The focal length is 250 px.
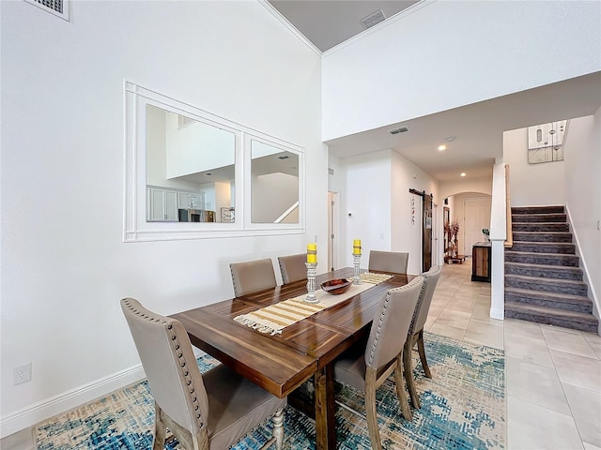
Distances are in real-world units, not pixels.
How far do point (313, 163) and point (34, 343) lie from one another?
3696 millimetres

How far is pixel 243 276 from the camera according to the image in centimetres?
226

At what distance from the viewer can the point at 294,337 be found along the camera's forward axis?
138 centimetres

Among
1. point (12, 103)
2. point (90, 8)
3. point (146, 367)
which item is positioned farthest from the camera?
point (90, 8)

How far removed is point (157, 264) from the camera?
2330 millimetres

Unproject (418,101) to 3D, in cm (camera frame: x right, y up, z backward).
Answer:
(155, 163, -332)

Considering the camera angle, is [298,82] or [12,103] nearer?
[12,103]

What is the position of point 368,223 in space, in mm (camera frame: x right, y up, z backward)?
(1447, 30, -5344)

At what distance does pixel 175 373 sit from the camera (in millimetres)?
957

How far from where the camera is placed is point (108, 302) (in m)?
2.05

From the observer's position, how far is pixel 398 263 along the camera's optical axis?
3084 mm

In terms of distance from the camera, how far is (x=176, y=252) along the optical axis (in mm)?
2465

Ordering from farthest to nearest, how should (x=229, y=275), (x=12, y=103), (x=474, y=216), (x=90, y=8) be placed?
(x=474, y=216) > (x=229, y=275) > (x=90, y=8) > (x=12, y=103)

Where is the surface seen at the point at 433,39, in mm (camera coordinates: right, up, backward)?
(1686, 2353, -3189)

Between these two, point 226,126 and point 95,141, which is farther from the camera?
point 226,126

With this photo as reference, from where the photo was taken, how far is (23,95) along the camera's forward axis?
5.54 ft

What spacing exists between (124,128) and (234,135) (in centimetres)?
116

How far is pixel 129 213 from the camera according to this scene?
2.15 metres

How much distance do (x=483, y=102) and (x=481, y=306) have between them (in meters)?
3.19

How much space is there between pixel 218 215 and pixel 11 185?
155 centimetres

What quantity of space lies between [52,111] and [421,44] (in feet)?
13.0

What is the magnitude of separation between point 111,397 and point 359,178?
16.7ft

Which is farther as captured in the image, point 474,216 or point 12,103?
point 474,216
